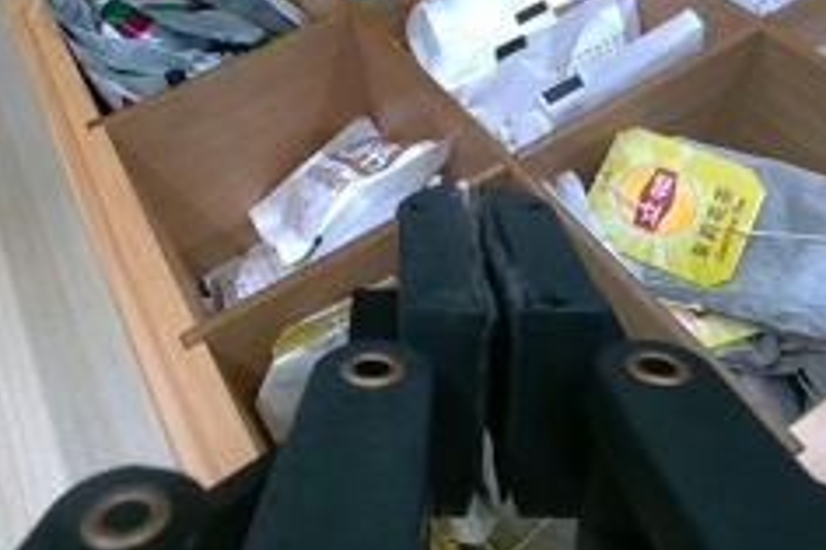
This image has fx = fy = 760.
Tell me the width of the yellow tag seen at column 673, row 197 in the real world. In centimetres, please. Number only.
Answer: 3.1
